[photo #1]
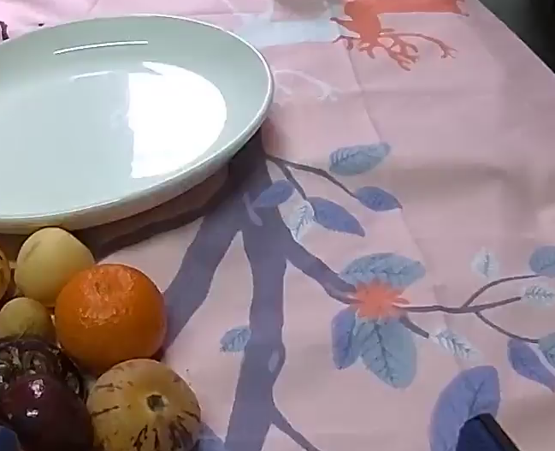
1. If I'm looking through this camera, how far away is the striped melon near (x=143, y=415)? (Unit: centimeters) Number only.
16.6
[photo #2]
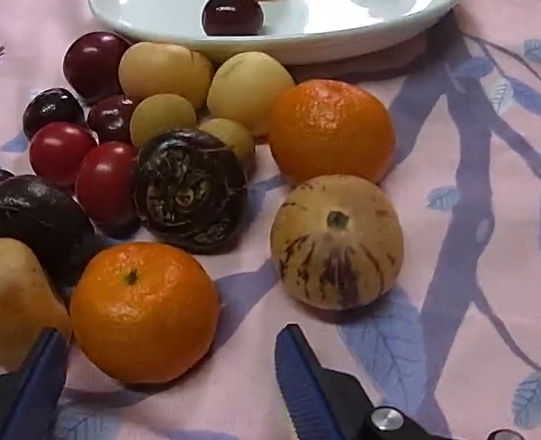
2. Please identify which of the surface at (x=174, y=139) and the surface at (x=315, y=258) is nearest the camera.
surface at (x=315, y=258)
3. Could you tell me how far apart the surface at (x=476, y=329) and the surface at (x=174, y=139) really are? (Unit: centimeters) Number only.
12.0
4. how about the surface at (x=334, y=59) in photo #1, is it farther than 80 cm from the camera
no
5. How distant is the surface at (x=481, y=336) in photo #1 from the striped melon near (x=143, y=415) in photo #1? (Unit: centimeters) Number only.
15.2
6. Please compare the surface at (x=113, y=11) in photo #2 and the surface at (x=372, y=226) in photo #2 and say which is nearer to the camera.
surface at (x=372, y=226) in photo #2
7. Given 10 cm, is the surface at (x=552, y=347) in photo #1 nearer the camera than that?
no
